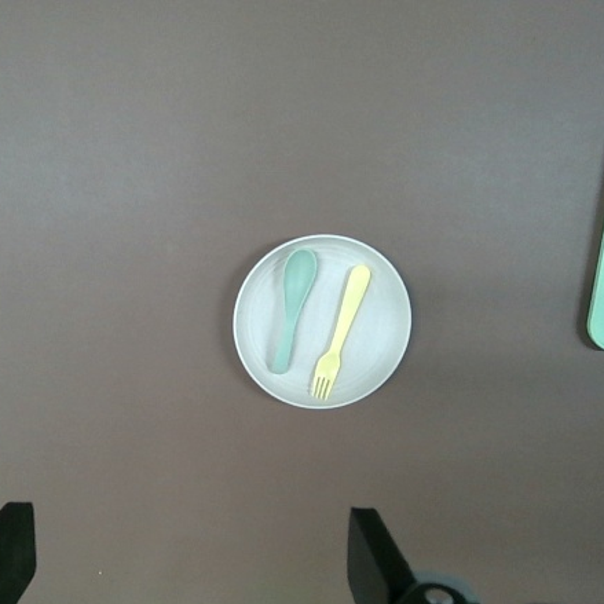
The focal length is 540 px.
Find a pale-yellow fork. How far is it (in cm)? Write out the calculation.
Pixel: (343, 330)
Endpoints: (317, 398), (364, 266)
Span in pixels = sqrt((364 - 317)^2 + (398 - 266)^2) = 140 px
Physical span: about 16.1 cm
Depth = focal length * physical span / span in pixels = 540 * 16.1 / 140 = 62.1 cm
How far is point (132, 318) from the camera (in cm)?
62.8
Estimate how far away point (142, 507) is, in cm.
67.5
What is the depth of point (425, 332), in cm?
62.3
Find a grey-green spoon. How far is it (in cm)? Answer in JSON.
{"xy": [289, 310], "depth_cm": 60.8}
